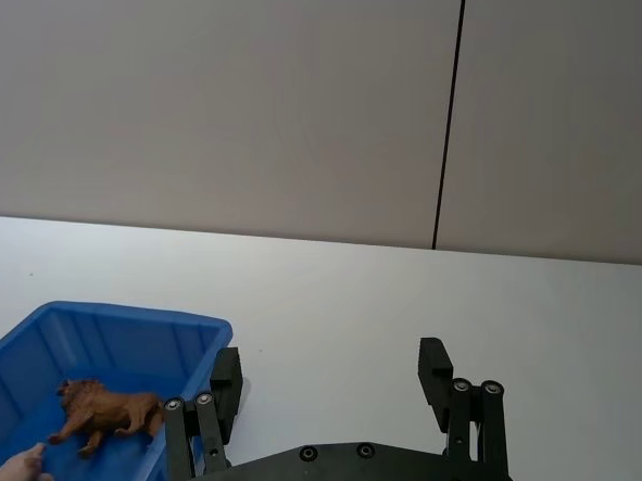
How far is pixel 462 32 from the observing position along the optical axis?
1.459ft

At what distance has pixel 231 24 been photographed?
0.48 metres

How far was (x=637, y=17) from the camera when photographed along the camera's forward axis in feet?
1.33

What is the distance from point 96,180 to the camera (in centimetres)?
62.2

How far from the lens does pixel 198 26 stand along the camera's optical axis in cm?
49.0

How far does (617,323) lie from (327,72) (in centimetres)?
41.3

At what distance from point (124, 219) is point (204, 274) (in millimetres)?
207

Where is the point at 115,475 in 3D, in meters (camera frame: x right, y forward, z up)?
(-0.151, 0.307, -0.172)

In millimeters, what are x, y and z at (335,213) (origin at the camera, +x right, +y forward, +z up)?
(19, 581, 37)

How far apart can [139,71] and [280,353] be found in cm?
38.7

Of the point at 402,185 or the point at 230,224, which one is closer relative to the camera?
the point at 402,185

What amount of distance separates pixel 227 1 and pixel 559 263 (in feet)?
1.65

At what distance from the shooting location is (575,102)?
0.45m

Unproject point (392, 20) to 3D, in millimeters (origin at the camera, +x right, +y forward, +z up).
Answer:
(76, 452, 233)

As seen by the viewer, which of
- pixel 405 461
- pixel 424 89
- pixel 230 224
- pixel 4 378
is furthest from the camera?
pixel 230 224

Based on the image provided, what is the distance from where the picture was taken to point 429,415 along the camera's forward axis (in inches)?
13.89

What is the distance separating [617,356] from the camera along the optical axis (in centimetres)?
40.4

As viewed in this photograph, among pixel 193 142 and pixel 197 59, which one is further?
pixel 193 142

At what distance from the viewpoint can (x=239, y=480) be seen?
10.7 centimetres

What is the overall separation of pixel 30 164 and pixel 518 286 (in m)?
0.69

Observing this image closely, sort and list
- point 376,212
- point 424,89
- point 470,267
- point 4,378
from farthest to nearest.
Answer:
1. point 376,212
2. point 470,267
3. point 424,89
4. point 4,378

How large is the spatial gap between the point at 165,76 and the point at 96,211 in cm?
25.4

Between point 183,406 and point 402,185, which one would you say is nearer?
point 183,406
